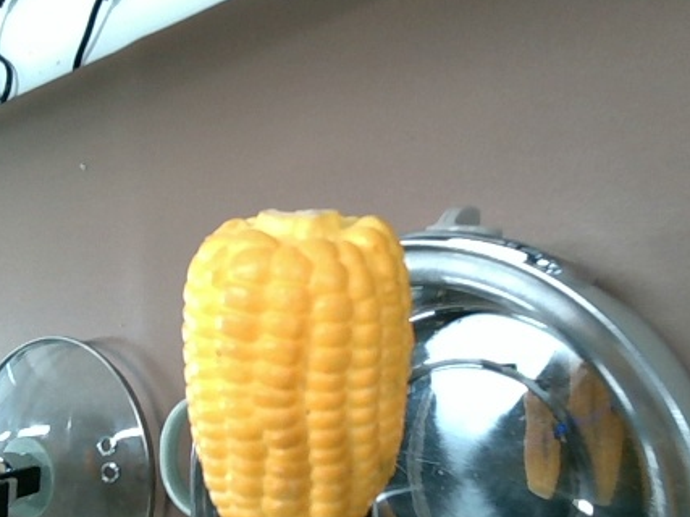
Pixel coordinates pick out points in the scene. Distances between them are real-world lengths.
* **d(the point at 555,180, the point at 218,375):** 31.5 centimeters.
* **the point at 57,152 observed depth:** 62.9 centimeters.
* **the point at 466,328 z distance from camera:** 34.1 centimeters.
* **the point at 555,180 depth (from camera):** 38.4 centimeters.
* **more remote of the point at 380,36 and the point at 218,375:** The point at 380,36.
